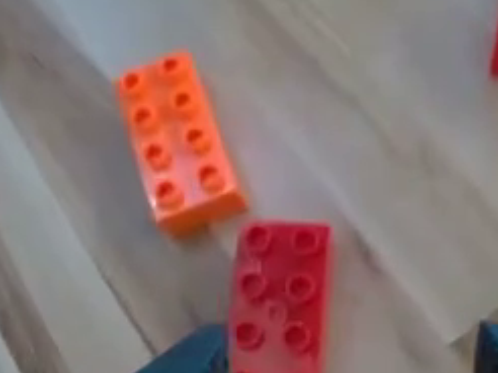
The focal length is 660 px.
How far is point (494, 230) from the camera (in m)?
0.235
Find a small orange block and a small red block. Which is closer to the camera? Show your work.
Small orange block: at (177, 142), depth ≈ 24.0 cm
Small red block: at (280, 317), depth ≈ 21.6 cm
Comparison: 21.6 < 24.0
Closer: small red block
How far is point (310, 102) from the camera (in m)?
0.260
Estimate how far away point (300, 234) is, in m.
0.222
